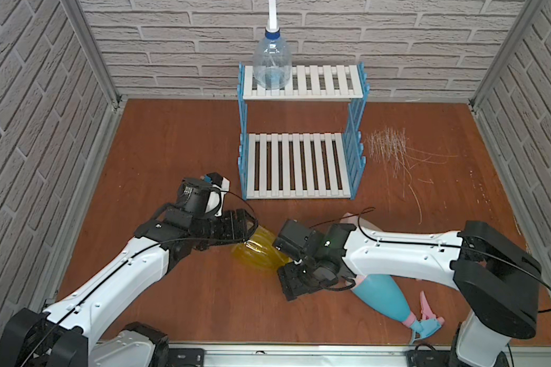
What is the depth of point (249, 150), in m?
1.08
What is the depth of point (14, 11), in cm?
79.3
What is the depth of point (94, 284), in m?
0.49
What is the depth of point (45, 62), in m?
0.90
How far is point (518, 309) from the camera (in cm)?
45.9
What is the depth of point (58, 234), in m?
0.98
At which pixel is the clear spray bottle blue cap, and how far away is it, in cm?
(272, 61), 88.8 cm
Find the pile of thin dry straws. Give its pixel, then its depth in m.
(391, 143), 1.123 m
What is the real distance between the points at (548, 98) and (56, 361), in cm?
110.9
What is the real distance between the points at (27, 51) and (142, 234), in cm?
53.3
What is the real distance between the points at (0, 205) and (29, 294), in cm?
24.7
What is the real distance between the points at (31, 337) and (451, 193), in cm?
95.0
